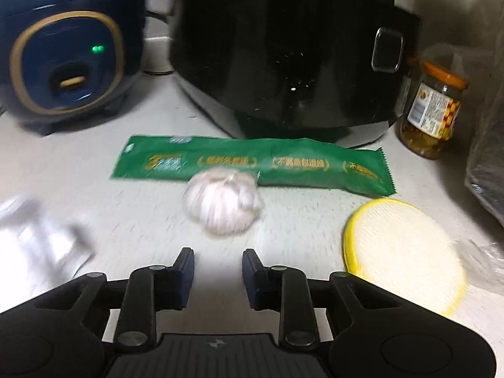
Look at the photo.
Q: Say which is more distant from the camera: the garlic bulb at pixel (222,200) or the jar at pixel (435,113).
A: the jar
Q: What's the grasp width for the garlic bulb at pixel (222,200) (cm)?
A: approx. 5.0 cm
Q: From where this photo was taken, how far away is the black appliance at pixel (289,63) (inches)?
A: approx. 8.3 in
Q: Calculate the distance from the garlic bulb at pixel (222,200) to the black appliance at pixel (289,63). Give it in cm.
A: approx. 12.5 cm
